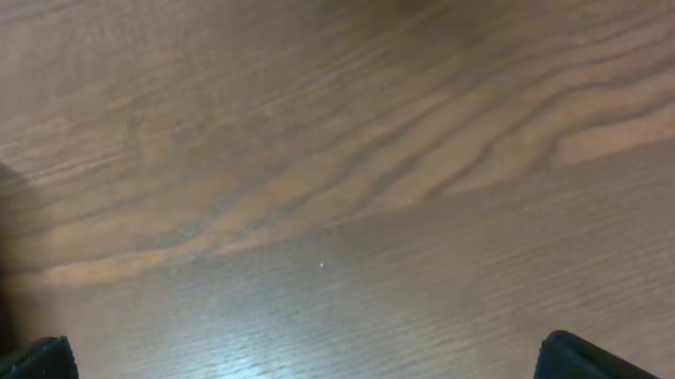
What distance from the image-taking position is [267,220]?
0.29 metres

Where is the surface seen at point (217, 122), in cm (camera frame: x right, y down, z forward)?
(-7.9, -4.4, 29.1)

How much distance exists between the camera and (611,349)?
27.9cm

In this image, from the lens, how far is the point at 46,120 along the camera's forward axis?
0.29m

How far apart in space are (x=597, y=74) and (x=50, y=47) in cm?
35.6

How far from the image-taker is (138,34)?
11.64 inches

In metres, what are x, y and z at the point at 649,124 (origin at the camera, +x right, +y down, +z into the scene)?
(0.185, -0.039, 0.285)

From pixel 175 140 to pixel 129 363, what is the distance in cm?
15.1

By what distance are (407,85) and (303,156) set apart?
79 millimetres

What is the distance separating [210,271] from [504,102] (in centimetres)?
21.3

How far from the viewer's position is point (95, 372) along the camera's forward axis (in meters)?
0.08

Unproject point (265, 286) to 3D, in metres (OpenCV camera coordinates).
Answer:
(-0.046, 0.062, 0.285)

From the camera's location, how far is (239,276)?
28.6cm

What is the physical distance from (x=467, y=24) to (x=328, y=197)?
138 millimetres

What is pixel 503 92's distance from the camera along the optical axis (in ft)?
0.94

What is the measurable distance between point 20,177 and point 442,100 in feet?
0.94

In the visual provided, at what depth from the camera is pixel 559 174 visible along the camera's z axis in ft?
0.93

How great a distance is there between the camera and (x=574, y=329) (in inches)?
11.01
